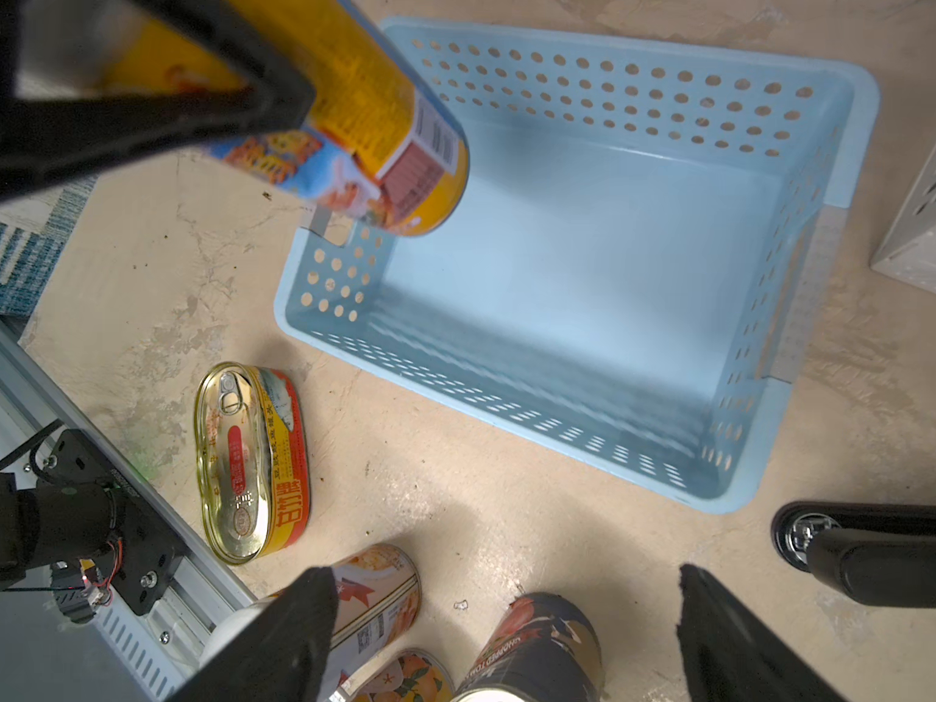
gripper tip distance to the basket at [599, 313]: 23.1 centimeters
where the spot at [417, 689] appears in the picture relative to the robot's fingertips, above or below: below
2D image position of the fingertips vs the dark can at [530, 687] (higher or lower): higher
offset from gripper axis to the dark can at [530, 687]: right by 1.1 centimeters; down by 12.3 centimeters
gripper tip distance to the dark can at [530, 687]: 13.2 centimeters
